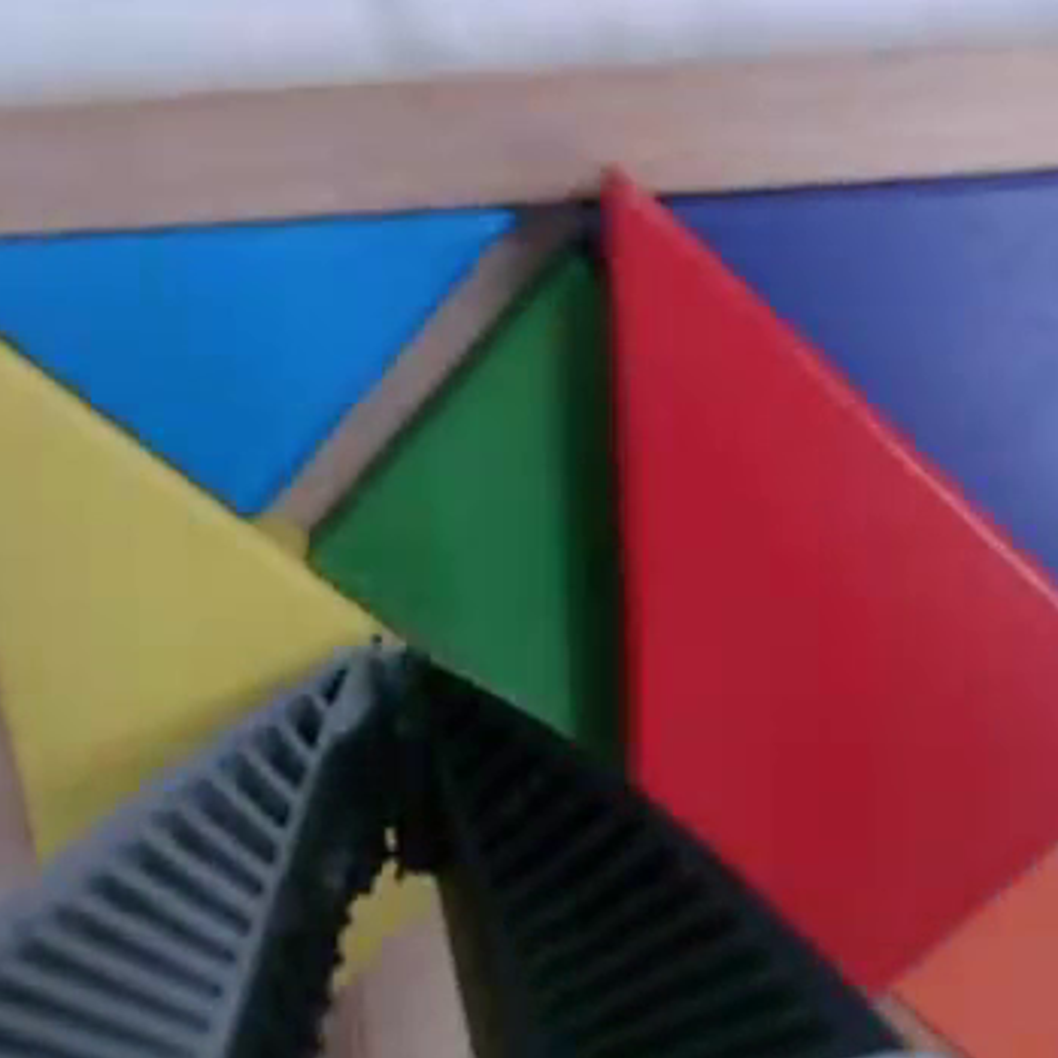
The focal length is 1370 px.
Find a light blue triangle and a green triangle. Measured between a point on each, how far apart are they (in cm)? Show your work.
Light blue triangle: at (222, 331), depth ≈ 12.3 cm
Green triangle: at (495, 498), depth ≈ 12.6 cm
Gap in the image plane ≈ 2.9 cm
Depth gap = 12.6 − 12.3 = 0.3 cm
Total distance = √(gap in the image plane² + depth gap²) = √(2.9² + 0.3²) = 2.9 cm
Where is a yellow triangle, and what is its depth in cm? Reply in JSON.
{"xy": [101, 577], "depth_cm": 13.0}
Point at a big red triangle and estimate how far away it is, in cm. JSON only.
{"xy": [813, 604], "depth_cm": 12.6}
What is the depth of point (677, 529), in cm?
12.3
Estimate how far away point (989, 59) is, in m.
0.12
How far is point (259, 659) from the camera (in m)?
0.13
